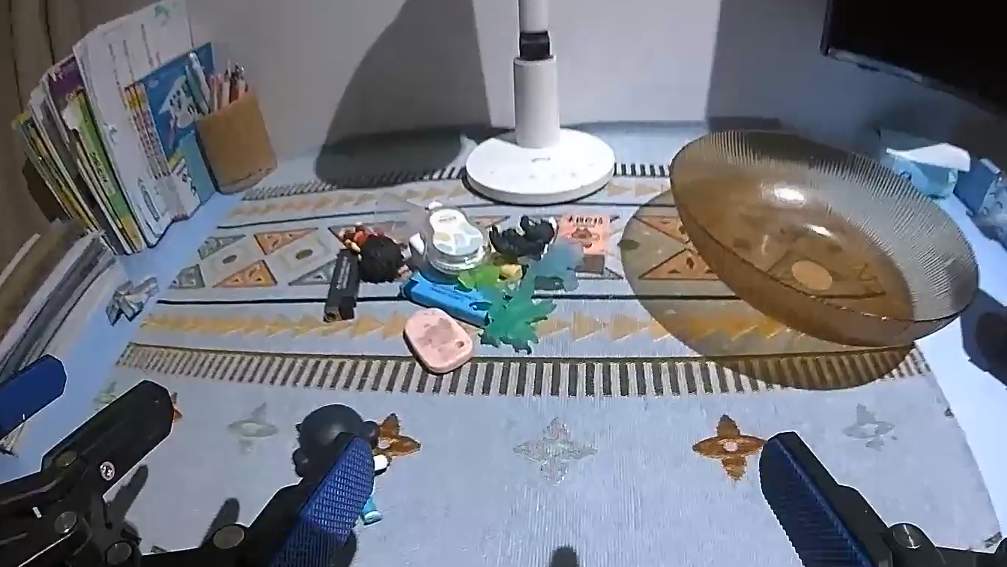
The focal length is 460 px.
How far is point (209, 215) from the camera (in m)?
0.46
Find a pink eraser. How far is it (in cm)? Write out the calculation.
Pixel: (439, 342)
Opposite edges: (416, 356), (458, 323)
Apparent span = √((458 - 416)² + (356 - 323)²) = 53 px
Physical span ≈ 3.6 cm
Distance = focal length × physical span / apparent span = 460 × 3.6 / 53 = 31.2 cm
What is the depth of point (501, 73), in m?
0.50
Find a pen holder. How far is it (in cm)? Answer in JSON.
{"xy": [235, 142], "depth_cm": 46.4}
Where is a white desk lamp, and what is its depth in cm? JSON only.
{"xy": [543, 163], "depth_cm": 46.0}
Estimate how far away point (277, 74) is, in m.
0.48
